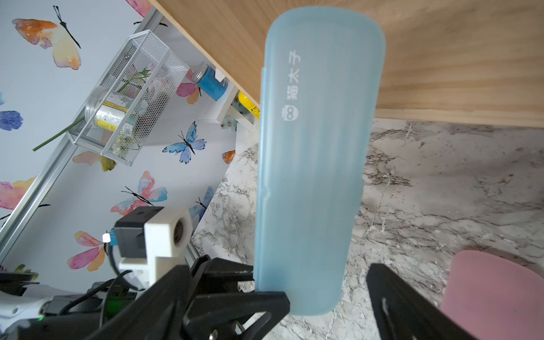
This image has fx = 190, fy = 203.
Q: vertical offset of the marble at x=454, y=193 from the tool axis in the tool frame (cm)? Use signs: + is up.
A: -6.6
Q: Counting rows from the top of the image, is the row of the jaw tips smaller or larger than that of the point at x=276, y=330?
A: smaller
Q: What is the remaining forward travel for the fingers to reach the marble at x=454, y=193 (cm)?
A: 17.5
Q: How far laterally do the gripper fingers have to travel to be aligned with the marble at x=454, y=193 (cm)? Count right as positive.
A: 25.9
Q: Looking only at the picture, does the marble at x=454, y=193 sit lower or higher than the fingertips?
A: higher
